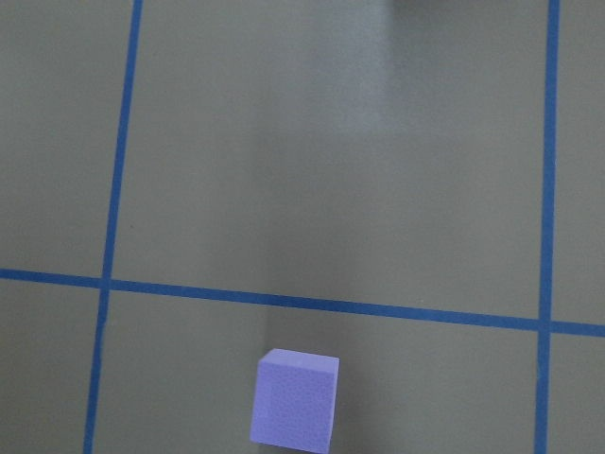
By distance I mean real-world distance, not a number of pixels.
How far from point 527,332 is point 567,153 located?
16.1 cm

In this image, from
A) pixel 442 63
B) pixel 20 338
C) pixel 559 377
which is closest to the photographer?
pixel 559 377

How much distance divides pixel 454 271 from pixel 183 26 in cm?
35.3

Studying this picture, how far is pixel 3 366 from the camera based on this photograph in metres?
0.429

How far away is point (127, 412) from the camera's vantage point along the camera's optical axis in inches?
16.11

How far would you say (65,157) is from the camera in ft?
1.444

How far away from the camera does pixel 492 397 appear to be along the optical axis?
14.68 inches

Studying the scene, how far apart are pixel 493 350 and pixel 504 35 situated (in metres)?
0.283

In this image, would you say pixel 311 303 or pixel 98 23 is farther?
pixel 98 23

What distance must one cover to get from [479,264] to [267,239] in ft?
0.627

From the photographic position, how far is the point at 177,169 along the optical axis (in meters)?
0.425

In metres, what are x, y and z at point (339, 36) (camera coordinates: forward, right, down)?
(0.417, 0.035, -0.181)

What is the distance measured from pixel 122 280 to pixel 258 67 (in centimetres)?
24.5

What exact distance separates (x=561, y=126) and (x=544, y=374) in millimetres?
216

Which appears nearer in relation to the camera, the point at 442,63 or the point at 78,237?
the point at 442,63

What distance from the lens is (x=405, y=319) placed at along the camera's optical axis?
38.7 cm

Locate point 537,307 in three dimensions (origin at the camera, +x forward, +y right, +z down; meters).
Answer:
(0.375, 0.202, 0.071)

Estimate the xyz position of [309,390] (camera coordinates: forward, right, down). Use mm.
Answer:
(332, 5, 126)

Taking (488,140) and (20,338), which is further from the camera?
(20,338)

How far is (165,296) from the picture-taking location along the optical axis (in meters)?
0.415

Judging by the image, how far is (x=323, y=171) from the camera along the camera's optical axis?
1.337ft

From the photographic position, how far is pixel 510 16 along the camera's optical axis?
0.399 m

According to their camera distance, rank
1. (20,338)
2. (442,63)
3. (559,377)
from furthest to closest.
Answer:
(20,338), (442,63), (559,377)
